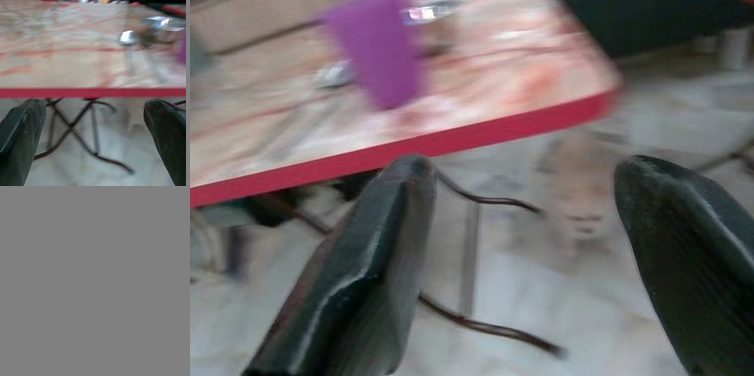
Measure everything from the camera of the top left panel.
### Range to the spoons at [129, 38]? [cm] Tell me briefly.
About 37.8 cm from the camera.

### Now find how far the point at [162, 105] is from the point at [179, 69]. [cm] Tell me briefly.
~24.3 cm

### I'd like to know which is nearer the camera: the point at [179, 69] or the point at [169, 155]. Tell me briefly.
Looks like the point at [169, 155].

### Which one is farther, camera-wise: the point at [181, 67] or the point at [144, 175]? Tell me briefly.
The point at [144, 175], I'd say.

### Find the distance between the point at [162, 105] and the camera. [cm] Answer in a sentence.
I'd estimate 8.6 cm.

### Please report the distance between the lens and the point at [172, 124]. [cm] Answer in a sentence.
The point at [172, 124] sits about 7.5 cm away.

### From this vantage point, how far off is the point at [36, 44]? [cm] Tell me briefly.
Close to 34.8 cm.

